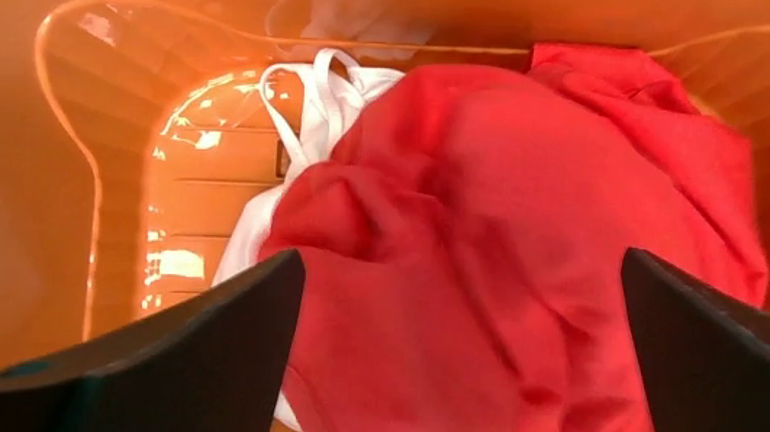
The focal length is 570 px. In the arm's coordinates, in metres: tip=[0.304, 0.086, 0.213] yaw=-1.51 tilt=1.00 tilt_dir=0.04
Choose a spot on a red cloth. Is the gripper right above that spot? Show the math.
Red cloth: pixel (461, 377)
Spot straight below the gripper: (458, 267)
Gap right in the image ~ 0.001 m
Gap up in the image ~ -0.042 m
Image right, in the arm's axes = (cos(yaw), sin(yaw)) = (cos(-1.51), sin(-1.51)) = (0.061, -0.998)
Image up, in the arm's axes = (-sin(yaw), cos(yaw)) = (0.998, 0.061)
Move = gap right * image right + gap up * image up = 0.001 * (0.061, -0.998) + (-0.042) * (0.998, 0.061) = (-0.042, -0.004) m
Target = tip + move = (0.304, 0.086) + (-0.042, -0.004) = (0.262, 0.082) m
Distance to move = sqrt((-0.042)**2 + (-0.004)**2) = 0.042 m
Lined up (within 0.02 m)? 0.042 >= 0.02, so no
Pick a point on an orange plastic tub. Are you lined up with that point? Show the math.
Orange plastic tub: pixel (147, 12)
Spot straight below the gripper: (458, 267)
Gap right in the image ~ -0.136 m
Gap up in the image ~ 0.111 m
Image right, in the arm's axes = (cos(yaw), sin(yaw)) = (cos(-1.51), sin(-1.51)) = (0.061, -0.998)
Image up, in the arm's axes = (-sin(yaw), cos(yaw)) = (0.998, 0.061)
Move = gap right * image right + gap up * image up = -0.136 * (0.061, -0.998) + 0.111 * (0.998, 0.061) = (0.102, 0.142) m
Target = tip + move = (0.304, 0.086) + (0.102, 0.142) = (0.406, 0.228) m
Distance to move = sqrt(0.102**2 + 0.142**2) = 0.175 m
Lined up (within 0.02 m)? 0.175 >= 0.02, so no
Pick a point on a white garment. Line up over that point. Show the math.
White garment: pixel (334, 99)
Spot straight below the gripper: (458, 267)
Gap right in the image ~ -0.067 m
Gap up in the image ~ 0.091 m
Image right, in the arm's axes = (cos(yaw), sin(yaw)) = (cos(-1.51), sin(-1.51)) = (0.061, -0.998)
Image up, in the arm's axes = (-sin(yaw), cos(yaw)) = (0.998, 0.061)
Move = gap right * image right + gap up * image up = -0.067 * (0.061, -0.998) + 0.091 * (0.998, 0.061) = (0.087, 0.072) m
Target = tip + move = (0.304, 0.086) + (0.087, 0.072) = (0.391, 0.158) m
Distance to move = sqrt(0.087**2 + 0.072**2) = 0.113 m
Lined up before the move (within 0.02 m)? 0.113 >= 0.02, so no
